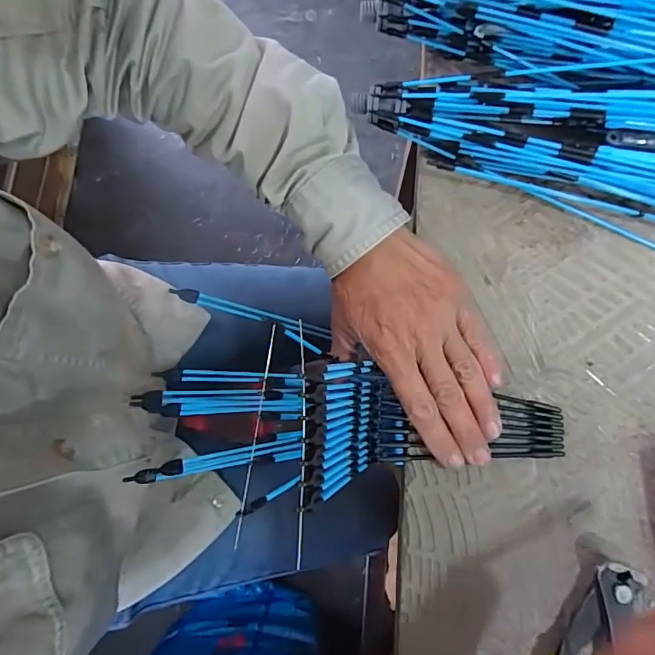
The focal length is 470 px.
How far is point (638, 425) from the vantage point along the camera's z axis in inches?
11.73

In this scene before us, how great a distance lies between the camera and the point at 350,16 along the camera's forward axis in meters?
1.142

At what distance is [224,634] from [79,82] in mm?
951

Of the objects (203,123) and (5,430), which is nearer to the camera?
(5,430)

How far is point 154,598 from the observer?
487mm

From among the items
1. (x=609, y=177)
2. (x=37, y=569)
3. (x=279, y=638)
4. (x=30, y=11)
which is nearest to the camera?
(x=30, y=11)

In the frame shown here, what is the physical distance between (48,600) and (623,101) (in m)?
0.411

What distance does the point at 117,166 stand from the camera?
3.772 ft

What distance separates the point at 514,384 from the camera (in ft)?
0.992

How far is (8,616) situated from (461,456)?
0.234m

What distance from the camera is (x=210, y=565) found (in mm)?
483

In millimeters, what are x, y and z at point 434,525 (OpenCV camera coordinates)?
(67, 120, 299)

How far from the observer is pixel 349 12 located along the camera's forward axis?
3.736ft

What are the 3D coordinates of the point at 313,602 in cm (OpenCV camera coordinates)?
(-2.3, 54.2, 99.3)

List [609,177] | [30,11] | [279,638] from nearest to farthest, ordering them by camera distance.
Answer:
[30,11]
[609,177]
[279,638]

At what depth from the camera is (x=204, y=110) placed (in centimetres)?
26.7

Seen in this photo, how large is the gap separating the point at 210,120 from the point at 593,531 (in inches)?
13.36

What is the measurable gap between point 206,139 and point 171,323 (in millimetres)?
261

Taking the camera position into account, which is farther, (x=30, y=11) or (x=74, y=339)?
(x=74, y=339)

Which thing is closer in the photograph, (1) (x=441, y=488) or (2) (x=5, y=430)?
(2) (x=5, y=430)

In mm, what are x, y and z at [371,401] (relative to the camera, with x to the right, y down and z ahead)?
(29, 46, 304)

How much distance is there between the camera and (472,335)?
293 mm
